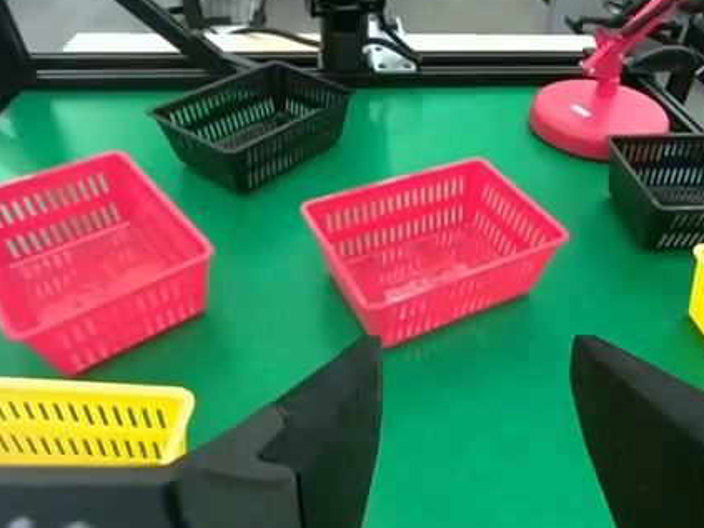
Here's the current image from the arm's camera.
Input: Tell which is farther away: the point at x=227, y=342 or the point at x=237, y=259.
Output: point at x=237, y=259
Input: What's the 3D distance the point at x=302, y=478 to the point at x=237, y=259? (Unit: centimetres) A rough figure will do. Digits only.
Output: 37
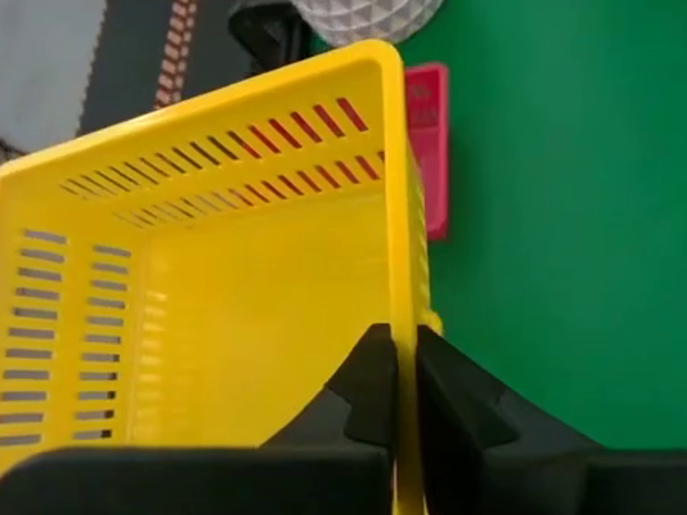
Input: Tell which is farther away: the point at x=313, y=359 or the point at x=505, y=252.
Output: point at x=505, y=252
Input: What's the 3D distance the point at x=552, y=379 to the point at x=313, y=359? (Unit: centimetres) A rough figure will do. Digits only.
Output: 17
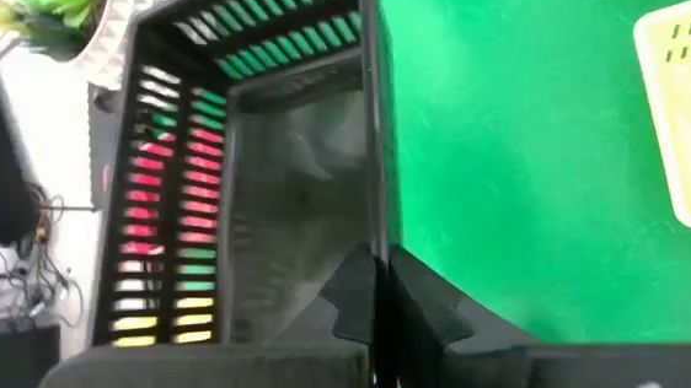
Input: Tell which is farther away: the point at x=435, y=6 or the point at x=226, y=291.
Output: point at x=435, y=6
Input: What's the 3D distance the point at x=435, y=6 to the point at x=671, y=162? (Unit: centimetres) A rough figure will do. Digits only.
Output: 20
